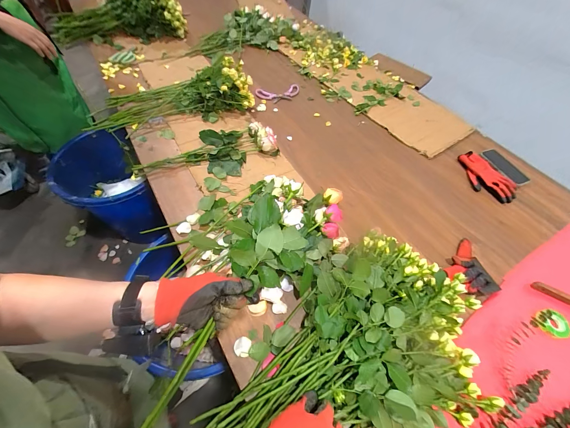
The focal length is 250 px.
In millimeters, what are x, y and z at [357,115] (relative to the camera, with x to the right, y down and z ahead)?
(301, -409, 1029)

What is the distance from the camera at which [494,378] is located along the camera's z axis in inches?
21.04

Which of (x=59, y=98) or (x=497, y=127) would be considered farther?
(x=497, y=127)

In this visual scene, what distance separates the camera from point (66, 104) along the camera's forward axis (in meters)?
1.188

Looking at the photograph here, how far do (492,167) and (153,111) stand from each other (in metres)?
1.302

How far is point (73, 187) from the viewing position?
133.2 centimetres

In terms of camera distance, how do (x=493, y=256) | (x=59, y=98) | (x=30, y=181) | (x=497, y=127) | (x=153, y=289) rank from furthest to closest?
(x=497, y=127)
(x=30, y=181)
(x=59, y=98)
(x=493, y=256)
(x=153, y=289)

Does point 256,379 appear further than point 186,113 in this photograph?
No

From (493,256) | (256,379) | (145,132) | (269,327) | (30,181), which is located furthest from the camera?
(30,181)

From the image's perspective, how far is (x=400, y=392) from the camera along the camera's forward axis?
0.446 meters

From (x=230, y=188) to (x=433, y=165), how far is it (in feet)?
2.342

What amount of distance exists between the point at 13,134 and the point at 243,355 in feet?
4.744

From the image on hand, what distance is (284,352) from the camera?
1.695 feet

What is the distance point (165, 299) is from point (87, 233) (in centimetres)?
158.0

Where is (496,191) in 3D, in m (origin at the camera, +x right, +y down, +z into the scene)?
(0.685, -0.073, 0.800)

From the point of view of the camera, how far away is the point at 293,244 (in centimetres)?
44.1

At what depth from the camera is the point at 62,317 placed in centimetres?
32.6

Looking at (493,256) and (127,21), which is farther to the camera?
(127,21)

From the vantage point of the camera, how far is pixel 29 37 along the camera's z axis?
35.00 inches

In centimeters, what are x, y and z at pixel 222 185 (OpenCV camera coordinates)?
(-20.3, -9.4, 79.9)

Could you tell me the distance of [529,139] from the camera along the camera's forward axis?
1742 millimetres

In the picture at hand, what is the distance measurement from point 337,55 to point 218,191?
98.9 cm

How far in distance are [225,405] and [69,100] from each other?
149.7cm
